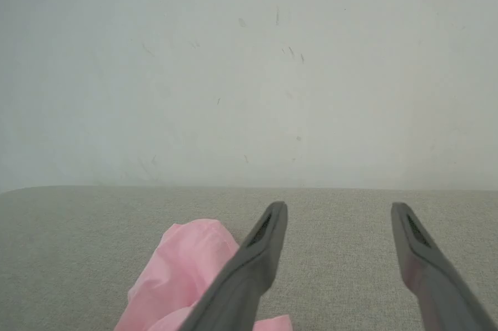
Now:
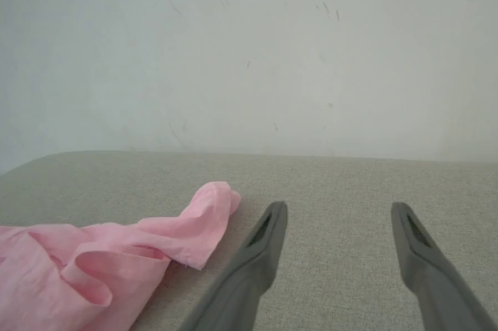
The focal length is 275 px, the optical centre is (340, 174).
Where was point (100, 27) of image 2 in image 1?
[70, 64]
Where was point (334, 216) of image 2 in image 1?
[297, 248]
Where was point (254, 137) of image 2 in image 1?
[225, 169]
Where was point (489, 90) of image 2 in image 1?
[443, 123]
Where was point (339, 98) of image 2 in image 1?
[307, 132]
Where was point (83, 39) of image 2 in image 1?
[52, 75]
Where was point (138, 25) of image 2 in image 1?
[109, 63]
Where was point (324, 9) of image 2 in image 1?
[290, 52]
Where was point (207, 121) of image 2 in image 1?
[177, 154]
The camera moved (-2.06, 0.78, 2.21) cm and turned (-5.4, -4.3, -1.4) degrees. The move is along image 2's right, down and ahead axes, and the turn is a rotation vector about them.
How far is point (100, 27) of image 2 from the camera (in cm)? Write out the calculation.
Match in image 1: (70, 64)
Lens distortion: too large to triangulate
Depth by eye ≈ 53.6 cm
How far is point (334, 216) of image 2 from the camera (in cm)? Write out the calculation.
Match in image 1: (297, 248)
Lens distortion: small
With the camera's turn undone = (297, 248) rotated by (5.4, 4.3, 1.4) degrees = (317, 219)
Parallax in x = 317 − 334 = -17 px
Pixels from centre = 317 − 340 = -23 px
Depth = (focal length × move right − pixels from centre × move ahead) / parallax = (275 × (-2.06) − (-23) × 2.21) / (-17) = (-566.5 − (-50.83)) / (-17) = -515.67 / (-17) = 30.3 cm
